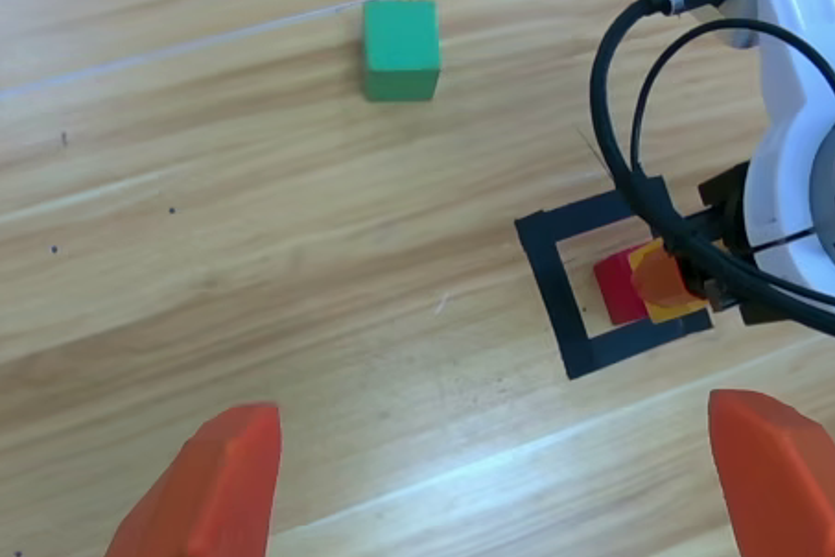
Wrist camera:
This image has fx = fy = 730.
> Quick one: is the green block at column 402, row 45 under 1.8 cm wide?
No
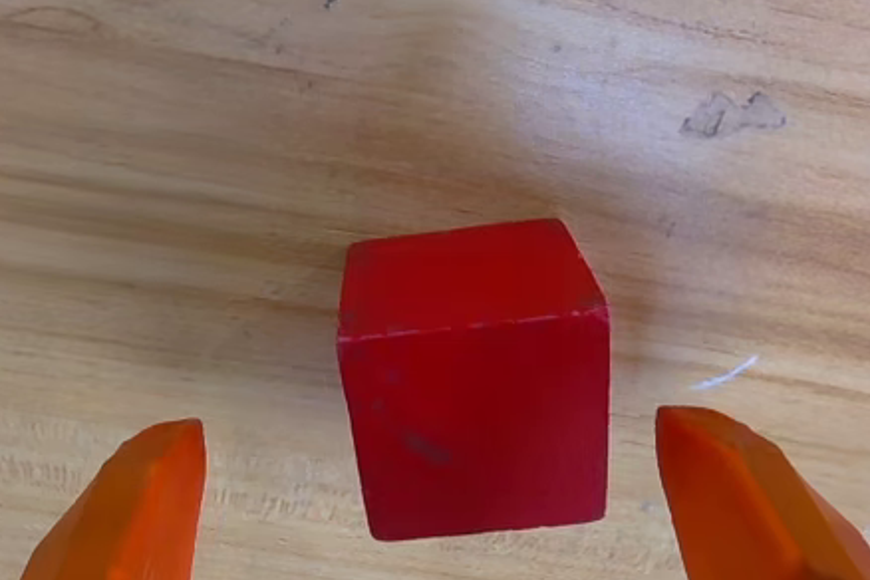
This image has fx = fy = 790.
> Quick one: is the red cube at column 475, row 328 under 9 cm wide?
Yes
